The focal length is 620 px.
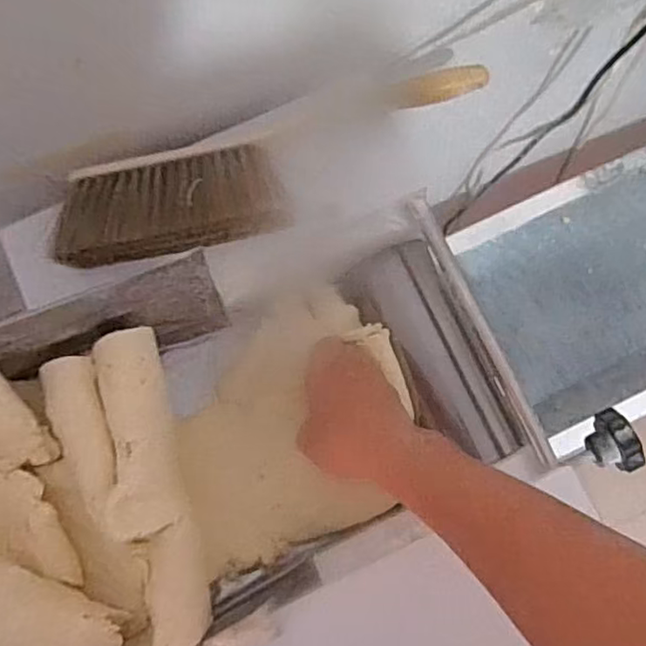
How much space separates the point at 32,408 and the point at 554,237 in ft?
2.515

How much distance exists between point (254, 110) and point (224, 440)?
0.301 m

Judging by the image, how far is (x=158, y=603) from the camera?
44.7 cm

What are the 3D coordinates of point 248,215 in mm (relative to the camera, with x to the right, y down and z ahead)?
(-56, -86, 515)

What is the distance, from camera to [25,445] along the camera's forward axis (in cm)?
49.0

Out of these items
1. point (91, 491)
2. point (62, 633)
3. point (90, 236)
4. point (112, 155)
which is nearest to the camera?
point (62, 633)

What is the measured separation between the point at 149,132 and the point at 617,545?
0.495 metres

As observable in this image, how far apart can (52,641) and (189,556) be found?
9.2 cm

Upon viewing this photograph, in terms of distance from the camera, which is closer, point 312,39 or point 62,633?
point 62,633

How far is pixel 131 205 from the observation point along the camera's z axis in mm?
529

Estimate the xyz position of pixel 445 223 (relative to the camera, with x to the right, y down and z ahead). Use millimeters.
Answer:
(214, -169, 1043)

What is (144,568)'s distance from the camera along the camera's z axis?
465 mm

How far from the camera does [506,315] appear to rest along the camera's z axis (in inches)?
37.03

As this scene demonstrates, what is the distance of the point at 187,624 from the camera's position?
44.6 centimetres

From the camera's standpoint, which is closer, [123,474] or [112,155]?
[123,474]

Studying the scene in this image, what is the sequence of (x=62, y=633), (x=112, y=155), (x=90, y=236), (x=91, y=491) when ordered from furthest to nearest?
(x=112, y=155)
(x=90, y=236)
(x=91, y=491)
(x=62, y=633)

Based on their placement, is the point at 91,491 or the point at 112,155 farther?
the point at 112,155

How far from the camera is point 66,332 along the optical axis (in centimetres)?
49.2

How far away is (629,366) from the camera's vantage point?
92.4 centimetres

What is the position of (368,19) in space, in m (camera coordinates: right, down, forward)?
(0.043, -0.266, 0.548)

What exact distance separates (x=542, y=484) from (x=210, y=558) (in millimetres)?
282

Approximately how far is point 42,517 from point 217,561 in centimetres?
14.2

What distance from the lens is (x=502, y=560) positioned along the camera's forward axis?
35.3 centimetres
